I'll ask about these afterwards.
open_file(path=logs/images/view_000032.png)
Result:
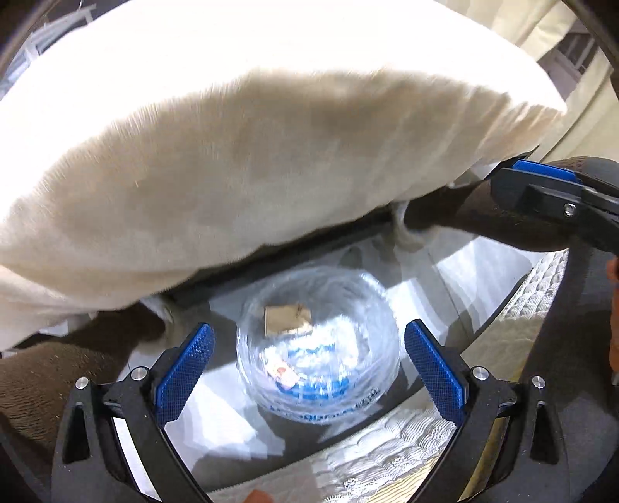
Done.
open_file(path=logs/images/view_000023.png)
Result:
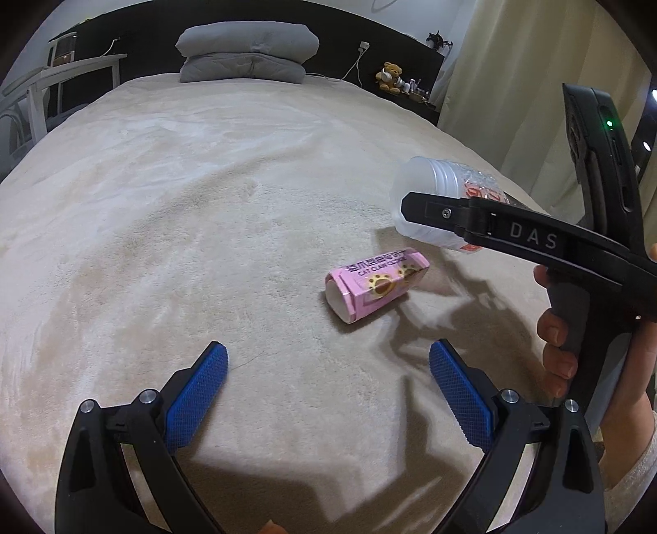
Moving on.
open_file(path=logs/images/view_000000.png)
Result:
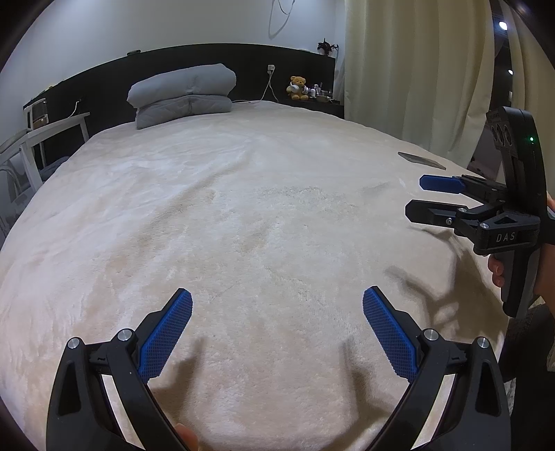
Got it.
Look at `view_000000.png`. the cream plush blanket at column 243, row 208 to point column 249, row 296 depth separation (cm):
9.7
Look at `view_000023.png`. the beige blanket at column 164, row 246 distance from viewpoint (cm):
14.5
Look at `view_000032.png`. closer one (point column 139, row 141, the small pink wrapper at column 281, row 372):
point column 139, row 141
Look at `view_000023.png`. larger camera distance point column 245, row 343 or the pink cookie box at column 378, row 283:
pink cookie box at column 378, row 283
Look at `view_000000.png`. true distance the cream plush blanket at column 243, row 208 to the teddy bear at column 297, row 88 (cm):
189.9
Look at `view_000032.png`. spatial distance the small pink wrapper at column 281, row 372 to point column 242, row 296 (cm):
16.1
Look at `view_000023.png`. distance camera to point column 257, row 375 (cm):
11.3
